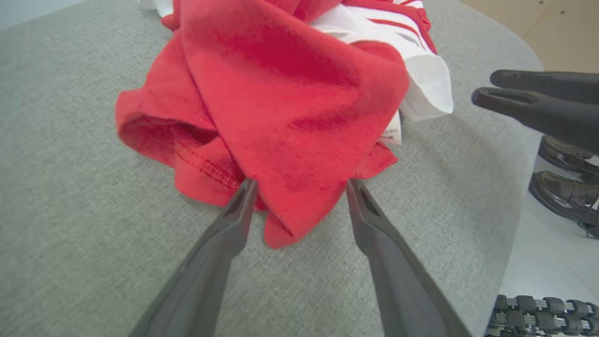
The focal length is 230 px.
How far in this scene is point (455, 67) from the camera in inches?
10.38

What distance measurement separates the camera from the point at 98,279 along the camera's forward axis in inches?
4.01

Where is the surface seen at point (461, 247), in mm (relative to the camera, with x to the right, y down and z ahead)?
(112, 58, 154)

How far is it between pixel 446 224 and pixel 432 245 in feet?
0.073

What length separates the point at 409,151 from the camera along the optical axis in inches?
7.18

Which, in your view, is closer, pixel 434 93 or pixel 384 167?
pixel 434 93

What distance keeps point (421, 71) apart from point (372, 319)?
13.9cm

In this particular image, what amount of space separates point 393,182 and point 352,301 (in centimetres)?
8.4

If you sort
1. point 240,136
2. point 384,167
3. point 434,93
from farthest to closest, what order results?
point 384,167
point 434,93
point 240,136

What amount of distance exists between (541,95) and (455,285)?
5.08 inches

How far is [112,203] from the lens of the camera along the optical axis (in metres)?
0.121

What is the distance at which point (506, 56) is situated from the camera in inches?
12.12

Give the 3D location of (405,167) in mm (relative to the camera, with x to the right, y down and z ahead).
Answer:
(81, 4, 173)

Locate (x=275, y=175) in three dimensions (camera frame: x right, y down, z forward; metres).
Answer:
(-0.011, 0.006, 0.112)

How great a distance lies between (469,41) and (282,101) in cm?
34.4

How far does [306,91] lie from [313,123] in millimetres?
17

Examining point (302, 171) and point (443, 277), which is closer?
point (302, 171)

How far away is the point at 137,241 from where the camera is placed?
0.113m

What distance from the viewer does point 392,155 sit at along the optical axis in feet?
0.539

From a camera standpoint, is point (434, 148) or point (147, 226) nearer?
point (147, 226)

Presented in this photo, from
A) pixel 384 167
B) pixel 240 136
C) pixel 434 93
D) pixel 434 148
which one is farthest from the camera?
pixel 434 148

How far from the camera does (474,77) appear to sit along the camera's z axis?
26.2cm

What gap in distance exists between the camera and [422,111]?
14.0 cm
